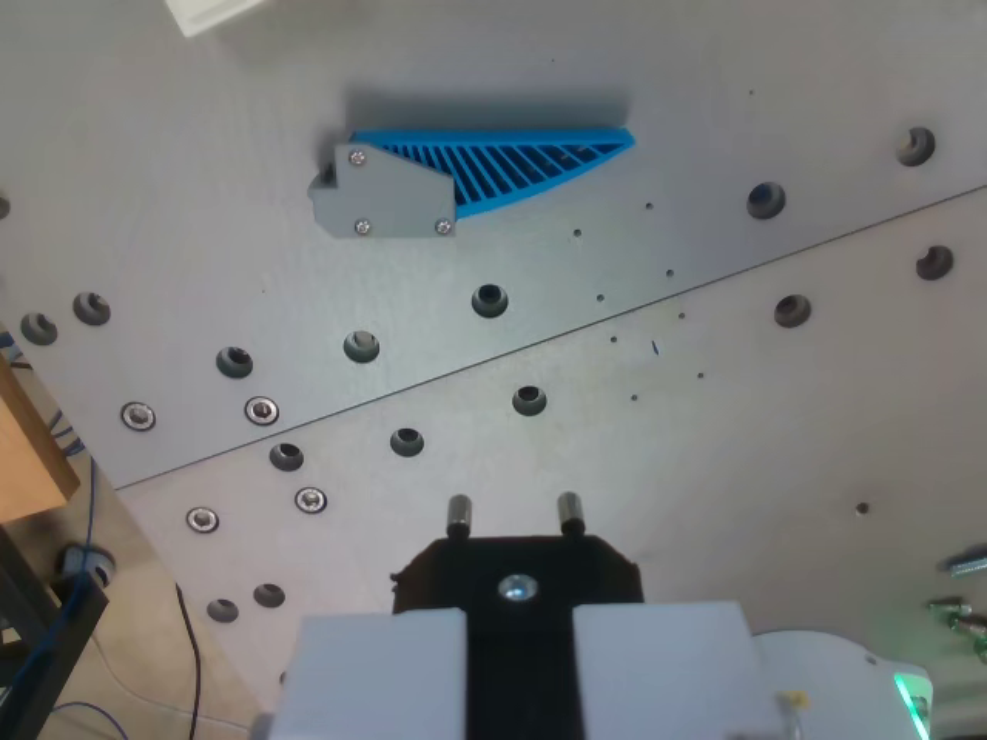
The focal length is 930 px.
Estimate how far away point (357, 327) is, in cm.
47.7
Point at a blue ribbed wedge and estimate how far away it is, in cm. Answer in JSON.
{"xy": [517, 162], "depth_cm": 41.4}
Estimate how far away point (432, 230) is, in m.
0.412
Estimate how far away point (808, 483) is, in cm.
52.7
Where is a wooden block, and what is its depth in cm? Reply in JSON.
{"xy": [28, 454], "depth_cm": 50.6}
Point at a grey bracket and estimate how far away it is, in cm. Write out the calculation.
Pixel: (383, 193)
Edge pixels: (309, 191), (454, 191)
Apparent span = 454 - 309 = 145 px
Physical span ≈ 6.2 cm
Depth = focal length * physical span / apparent span = 930 * 6.2 / 145 = 39.8 cm
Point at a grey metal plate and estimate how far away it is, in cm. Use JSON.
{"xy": [727, 461], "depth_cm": 51.9}
